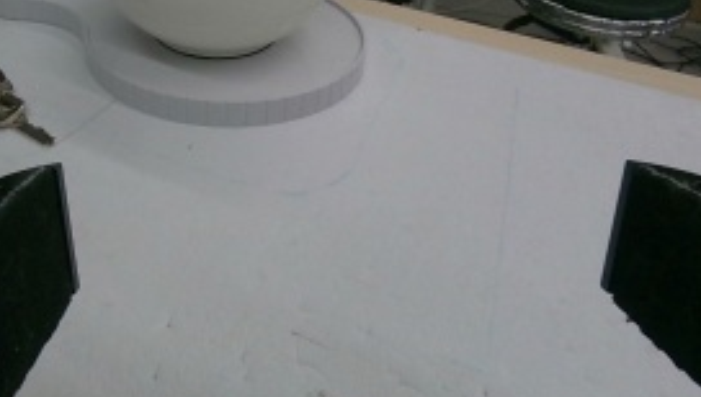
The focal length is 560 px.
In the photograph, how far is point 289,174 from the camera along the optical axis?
25.8 cm

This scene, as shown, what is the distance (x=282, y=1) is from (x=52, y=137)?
129 mm

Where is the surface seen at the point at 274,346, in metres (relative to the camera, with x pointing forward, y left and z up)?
(0.191, 0.026, -0.050)

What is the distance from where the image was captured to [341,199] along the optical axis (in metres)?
0.251

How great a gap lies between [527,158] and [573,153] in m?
0.029

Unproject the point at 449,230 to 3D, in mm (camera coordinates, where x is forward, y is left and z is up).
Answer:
(248, -41, -13)

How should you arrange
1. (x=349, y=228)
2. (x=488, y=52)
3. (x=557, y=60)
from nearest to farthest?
1. (x=349, y=228)
2. (x=488, y=52)
3. (x=557, y=60)

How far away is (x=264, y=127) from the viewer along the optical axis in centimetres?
28.2

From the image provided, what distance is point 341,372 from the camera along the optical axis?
0.620 feet

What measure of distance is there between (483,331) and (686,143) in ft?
0.651

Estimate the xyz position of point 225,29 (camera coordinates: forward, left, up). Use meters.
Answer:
(0.264, 0.061, 0.083)

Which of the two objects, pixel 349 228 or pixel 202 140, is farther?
pixel 202 140

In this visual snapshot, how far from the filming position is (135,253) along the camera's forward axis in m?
0.208

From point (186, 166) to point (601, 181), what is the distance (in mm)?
202

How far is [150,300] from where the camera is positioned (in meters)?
0.195

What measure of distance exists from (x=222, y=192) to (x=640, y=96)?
10.66 inches

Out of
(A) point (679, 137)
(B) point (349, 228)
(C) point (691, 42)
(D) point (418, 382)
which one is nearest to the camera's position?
(D) point (418, 382)

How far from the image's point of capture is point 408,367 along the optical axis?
196 millimetres

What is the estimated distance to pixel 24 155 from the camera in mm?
236

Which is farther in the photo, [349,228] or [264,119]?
[264,119]

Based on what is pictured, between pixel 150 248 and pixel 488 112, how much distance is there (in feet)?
0.669

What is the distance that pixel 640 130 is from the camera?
33.6 centimetres
